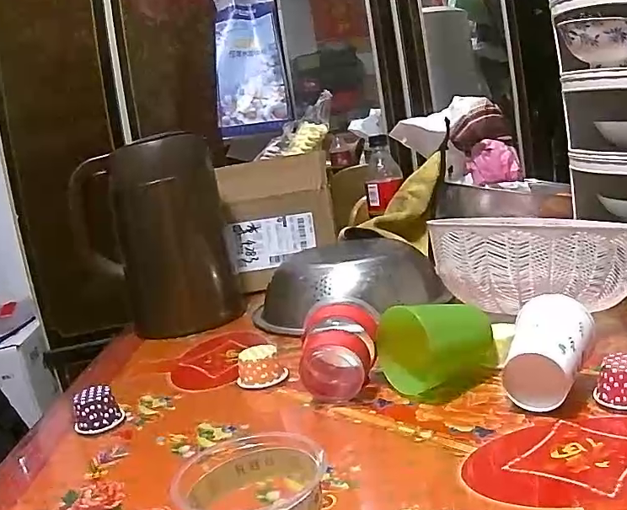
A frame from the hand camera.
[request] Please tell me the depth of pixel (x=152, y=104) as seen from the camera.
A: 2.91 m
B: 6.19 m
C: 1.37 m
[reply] C
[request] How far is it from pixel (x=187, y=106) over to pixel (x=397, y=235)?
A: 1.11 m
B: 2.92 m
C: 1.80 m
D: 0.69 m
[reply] D
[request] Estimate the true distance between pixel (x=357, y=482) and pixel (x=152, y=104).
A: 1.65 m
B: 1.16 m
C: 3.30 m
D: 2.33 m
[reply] B
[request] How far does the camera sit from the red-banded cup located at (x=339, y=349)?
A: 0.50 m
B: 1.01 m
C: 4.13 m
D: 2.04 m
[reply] A
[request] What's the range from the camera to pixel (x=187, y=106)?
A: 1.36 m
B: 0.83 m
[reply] A
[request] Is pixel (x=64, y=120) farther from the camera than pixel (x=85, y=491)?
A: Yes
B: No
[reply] A
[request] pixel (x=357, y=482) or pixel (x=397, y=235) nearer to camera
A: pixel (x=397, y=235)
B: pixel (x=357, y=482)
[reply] B
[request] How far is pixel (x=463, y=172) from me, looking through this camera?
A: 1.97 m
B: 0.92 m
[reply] B
